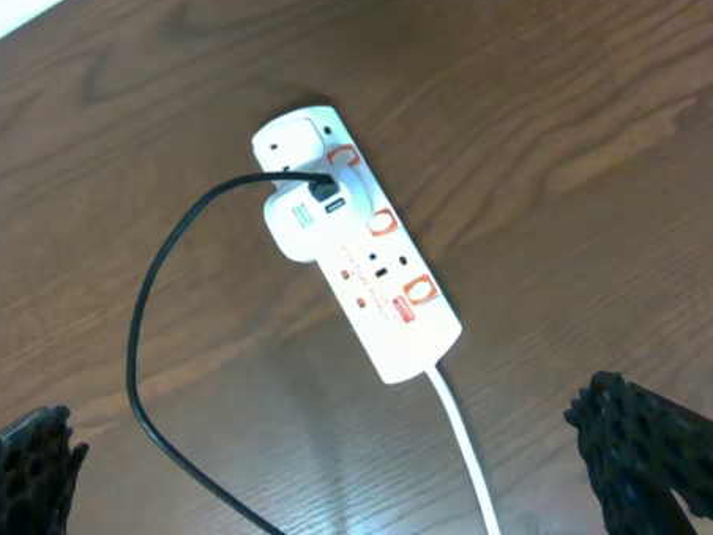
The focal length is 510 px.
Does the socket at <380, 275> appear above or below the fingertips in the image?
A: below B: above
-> B
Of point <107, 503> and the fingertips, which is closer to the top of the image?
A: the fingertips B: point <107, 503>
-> A
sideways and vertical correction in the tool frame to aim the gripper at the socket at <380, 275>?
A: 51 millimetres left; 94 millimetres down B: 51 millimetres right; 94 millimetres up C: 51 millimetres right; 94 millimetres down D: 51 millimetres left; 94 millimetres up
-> C
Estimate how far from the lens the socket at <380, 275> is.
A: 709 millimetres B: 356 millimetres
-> B
